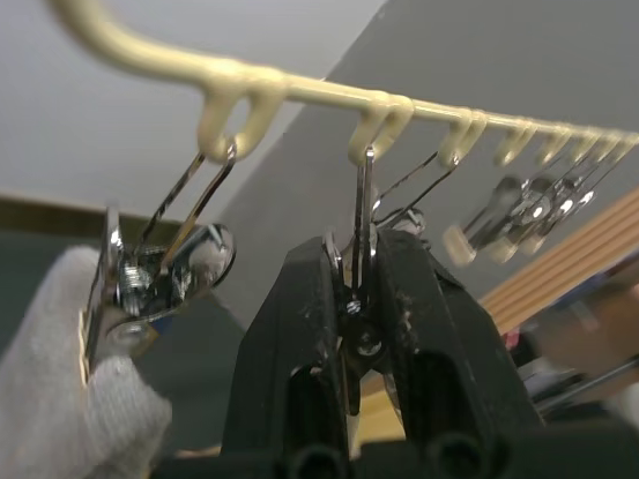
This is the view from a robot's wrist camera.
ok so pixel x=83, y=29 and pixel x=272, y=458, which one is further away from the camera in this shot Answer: pixel x=83, y=29
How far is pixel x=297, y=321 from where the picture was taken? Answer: approximately 2.9 inches
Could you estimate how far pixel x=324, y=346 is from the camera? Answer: approximately 2.7 inches
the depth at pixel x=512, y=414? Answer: approximately 2.4 inches
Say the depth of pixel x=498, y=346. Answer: approximately 2.6 inches
